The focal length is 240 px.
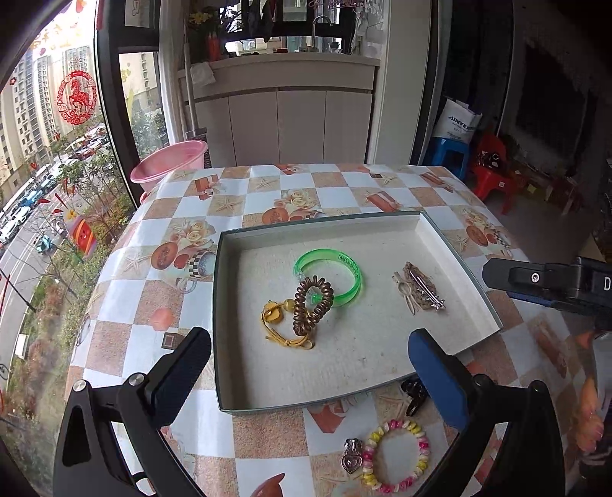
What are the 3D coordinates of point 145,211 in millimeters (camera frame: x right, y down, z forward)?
(-302, -93, 354)

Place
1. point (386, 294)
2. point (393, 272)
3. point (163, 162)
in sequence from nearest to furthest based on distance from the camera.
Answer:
point (386, 294), point (393, 272), point (163, 162)

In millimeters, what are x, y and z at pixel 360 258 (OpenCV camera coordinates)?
(66, -4, 297)

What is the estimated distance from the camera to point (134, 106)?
2.601ft

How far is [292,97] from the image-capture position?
1.133m

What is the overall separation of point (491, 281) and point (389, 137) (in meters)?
1.432

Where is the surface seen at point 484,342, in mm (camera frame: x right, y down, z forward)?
(210, 97, 213)

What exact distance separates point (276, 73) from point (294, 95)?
18.1 cm

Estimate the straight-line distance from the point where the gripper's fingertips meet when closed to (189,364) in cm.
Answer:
6.9

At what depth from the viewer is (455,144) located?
50.22 inches

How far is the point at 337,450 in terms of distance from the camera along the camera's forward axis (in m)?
0.151

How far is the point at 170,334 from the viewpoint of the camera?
214 millimetres

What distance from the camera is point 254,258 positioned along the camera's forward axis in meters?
0.296

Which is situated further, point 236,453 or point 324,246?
point 324,246

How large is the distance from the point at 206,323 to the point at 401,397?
212 millimetres

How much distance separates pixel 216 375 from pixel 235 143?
4.844 ft

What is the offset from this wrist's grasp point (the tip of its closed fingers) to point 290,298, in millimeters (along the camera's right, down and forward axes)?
(-19, 5, 126)

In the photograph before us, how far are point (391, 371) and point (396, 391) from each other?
0.021 m

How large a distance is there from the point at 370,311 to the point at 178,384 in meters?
0.207

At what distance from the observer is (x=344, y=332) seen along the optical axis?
8.96 inches

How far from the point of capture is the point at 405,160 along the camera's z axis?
54.11 inches

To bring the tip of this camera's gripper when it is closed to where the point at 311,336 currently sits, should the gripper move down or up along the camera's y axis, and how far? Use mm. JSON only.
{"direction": "down", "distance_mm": 39}

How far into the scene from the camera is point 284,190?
415 millimetres

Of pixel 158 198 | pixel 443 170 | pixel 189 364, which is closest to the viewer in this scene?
pixel 189 364

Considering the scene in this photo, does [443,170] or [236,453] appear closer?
[236,453]

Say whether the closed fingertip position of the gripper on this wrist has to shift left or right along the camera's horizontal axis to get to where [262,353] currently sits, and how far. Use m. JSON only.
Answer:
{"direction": "left", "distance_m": 0.044}
